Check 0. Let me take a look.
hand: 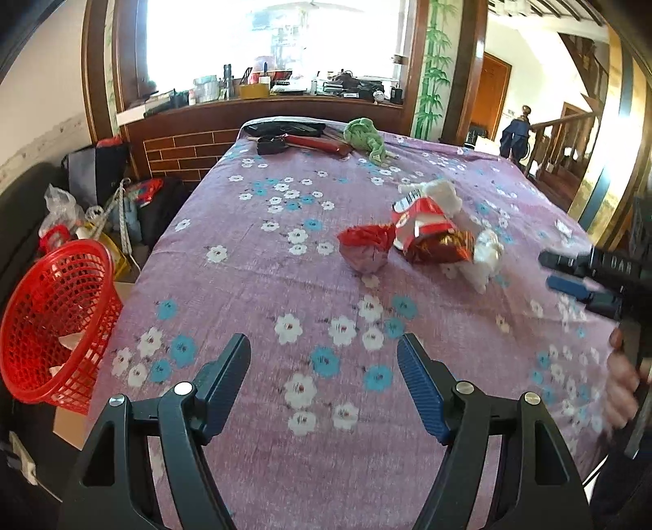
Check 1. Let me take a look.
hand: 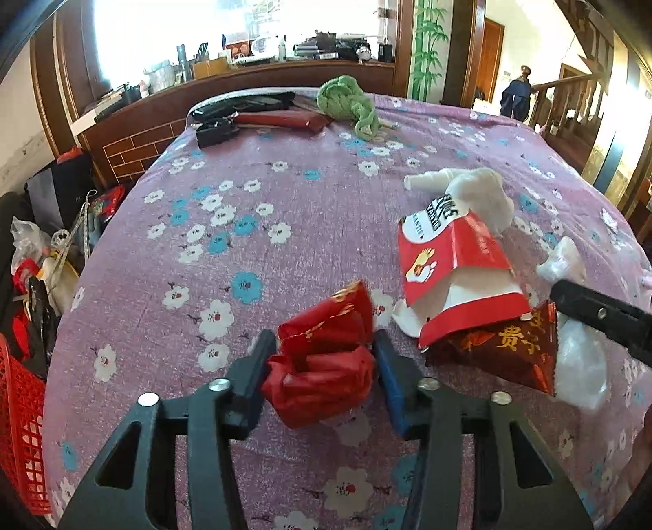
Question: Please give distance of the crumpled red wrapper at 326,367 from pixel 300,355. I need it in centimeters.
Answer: 1.8 cm

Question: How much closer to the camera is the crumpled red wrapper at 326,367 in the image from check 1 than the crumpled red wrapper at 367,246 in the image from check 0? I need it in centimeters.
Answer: 13.7 cm

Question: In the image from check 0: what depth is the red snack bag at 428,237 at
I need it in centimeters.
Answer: 23.7 cm

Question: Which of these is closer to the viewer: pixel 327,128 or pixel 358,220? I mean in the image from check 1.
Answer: pixel 358,220

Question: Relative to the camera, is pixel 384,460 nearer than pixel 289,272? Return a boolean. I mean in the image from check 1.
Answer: true

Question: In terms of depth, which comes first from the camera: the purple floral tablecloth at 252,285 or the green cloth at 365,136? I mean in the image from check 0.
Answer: the purple floral tablecloth

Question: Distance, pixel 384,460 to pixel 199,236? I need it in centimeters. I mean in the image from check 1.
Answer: 19.6 cm

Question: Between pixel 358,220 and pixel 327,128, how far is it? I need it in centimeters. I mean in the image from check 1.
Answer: 20.6 cm

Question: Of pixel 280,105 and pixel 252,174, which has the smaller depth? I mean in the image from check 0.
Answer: pixel 252,174

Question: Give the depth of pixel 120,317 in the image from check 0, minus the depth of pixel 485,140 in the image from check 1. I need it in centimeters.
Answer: -17.4 cm

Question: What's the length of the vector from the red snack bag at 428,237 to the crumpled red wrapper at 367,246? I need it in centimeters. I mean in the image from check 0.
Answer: 7.0 cm

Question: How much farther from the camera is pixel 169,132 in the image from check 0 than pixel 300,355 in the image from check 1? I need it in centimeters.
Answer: 65.3 cm

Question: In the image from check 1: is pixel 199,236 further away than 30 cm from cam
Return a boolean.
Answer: false

